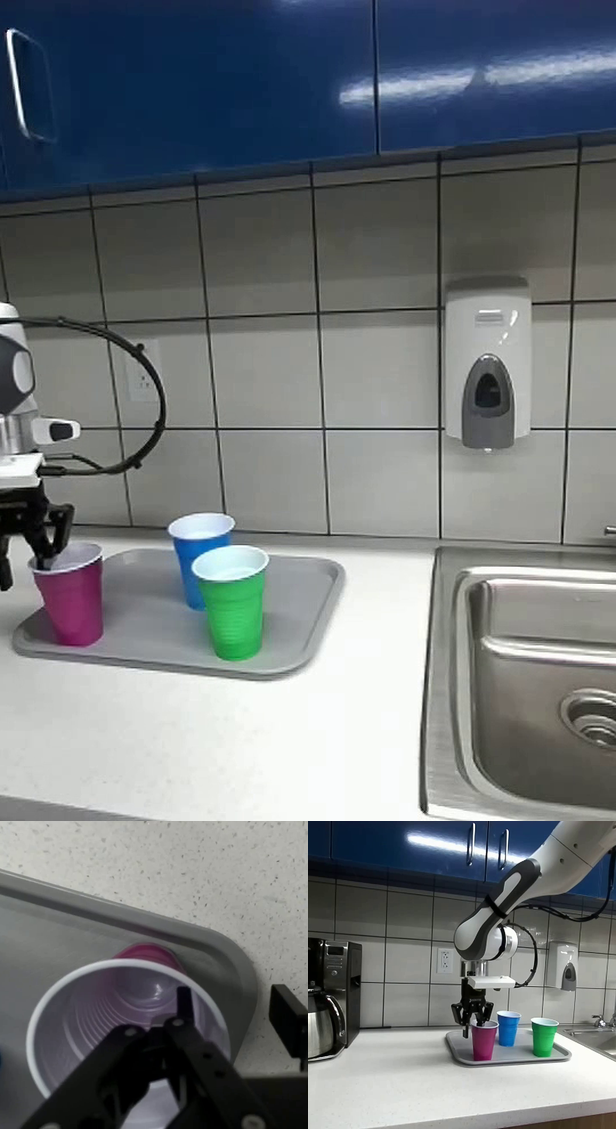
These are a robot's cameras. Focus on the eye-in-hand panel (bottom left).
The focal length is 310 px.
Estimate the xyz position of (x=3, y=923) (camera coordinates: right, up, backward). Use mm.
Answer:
(-116, 40, -251)

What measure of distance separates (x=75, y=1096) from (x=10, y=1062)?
0.235 m

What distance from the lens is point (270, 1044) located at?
0.273 meters

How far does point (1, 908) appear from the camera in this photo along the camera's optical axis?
248 mm

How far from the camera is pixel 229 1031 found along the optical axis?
0.851ft

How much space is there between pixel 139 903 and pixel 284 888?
0.112m

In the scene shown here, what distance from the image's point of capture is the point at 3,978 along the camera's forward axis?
0.872 ft

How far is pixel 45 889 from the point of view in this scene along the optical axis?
0.754 ft

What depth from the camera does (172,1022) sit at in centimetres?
12.2

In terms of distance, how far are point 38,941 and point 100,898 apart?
0.066 meters

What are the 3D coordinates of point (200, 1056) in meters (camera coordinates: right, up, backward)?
(0.014, -0.025, -0.094)

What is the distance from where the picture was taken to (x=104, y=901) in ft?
0.744

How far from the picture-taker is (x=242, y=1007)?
0.814 feet

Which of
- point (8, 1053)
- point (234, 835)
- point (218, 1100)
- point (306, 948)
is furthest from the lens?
point (8, 1053)

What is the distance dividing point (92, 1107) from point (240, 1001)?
0.186m

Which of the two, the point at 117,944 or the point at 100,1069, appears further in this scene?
the point at 117,944

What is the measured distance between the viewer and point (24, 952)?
25.7 cm

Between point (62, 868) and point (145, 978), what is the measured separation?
4.05 inches

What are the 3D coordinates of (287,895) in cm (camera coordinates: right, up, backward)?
(10.2, 6.1, -23.2)

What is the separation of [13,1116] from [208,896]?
0.897 ft

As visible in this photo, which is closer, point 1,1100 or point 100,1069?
point 100,1069

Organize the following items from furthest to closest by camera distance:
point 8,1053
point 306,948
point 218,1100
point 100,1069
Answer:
1. point 8,1053
2. point 306,948
3. point 100,1069
4. point 218,1100
